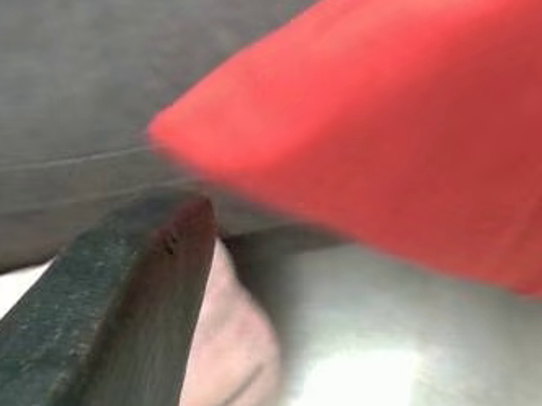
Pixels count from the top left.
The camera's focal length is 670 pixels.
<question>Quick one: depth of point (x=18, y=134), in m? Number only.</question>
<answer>0.470</answer>
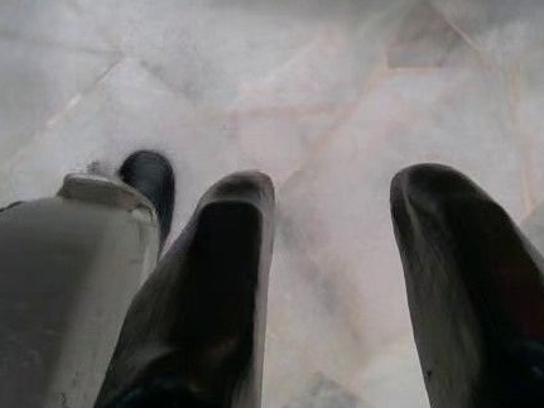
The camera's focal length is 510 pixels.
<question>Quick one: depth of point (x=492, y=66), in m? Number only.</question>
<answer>0.672</answer>
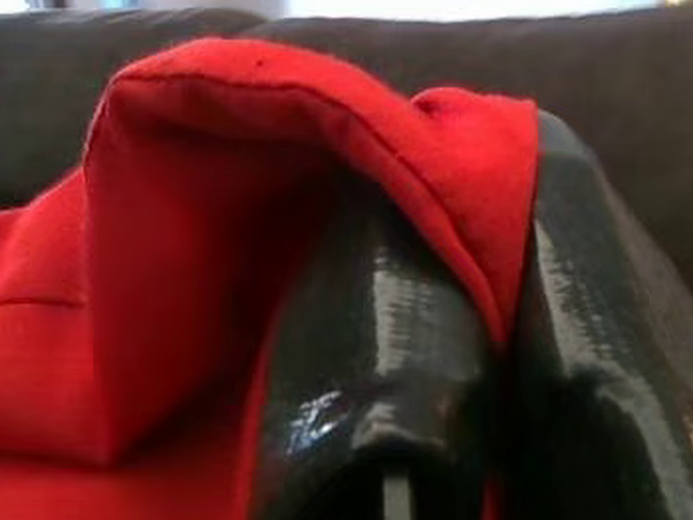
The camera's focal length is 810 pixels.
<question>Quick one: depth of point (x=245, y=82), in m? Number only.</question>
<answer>0.068</answer>
